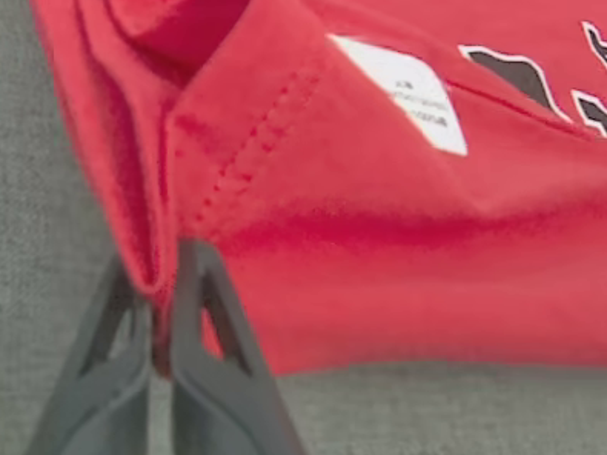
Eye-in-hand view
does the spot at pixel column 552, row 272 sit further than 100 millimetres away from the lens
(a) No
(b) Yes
b
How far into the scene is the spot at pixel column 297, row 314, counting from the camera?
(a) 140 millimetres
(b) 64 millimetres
a
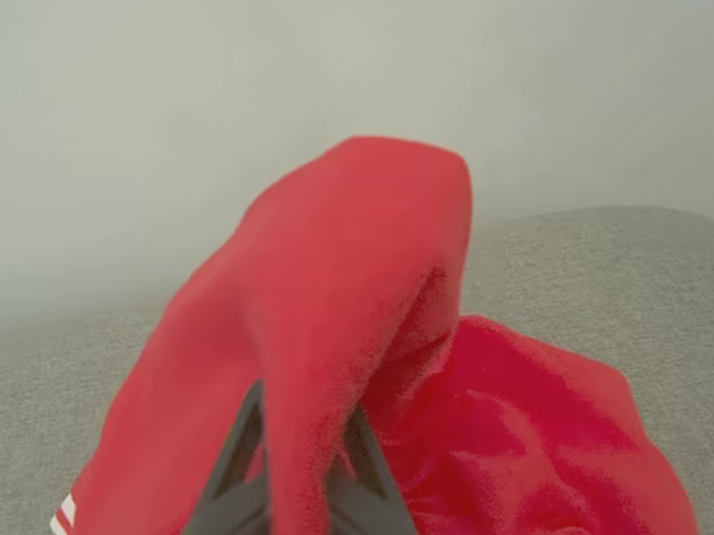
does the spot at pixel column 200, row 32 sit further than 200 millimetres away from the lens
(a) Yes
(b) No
a
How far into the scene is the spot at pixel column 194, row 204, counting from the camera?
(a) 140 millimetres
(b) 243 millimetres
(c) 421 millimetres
c
